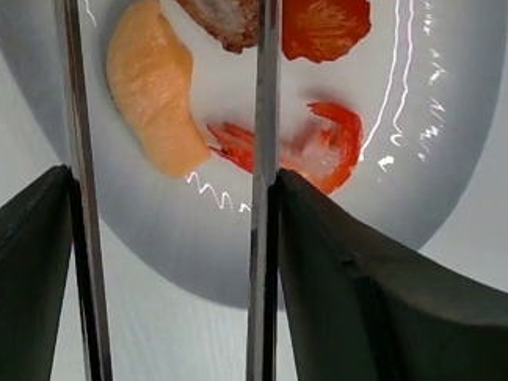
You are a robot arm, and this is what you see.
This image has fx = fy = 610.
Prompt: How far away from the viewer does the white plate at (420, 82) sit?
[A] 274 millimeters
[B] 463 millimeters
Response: [A] 274 millimeters

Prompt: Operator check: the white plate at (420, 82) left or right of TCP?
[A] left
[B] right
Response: [B] right

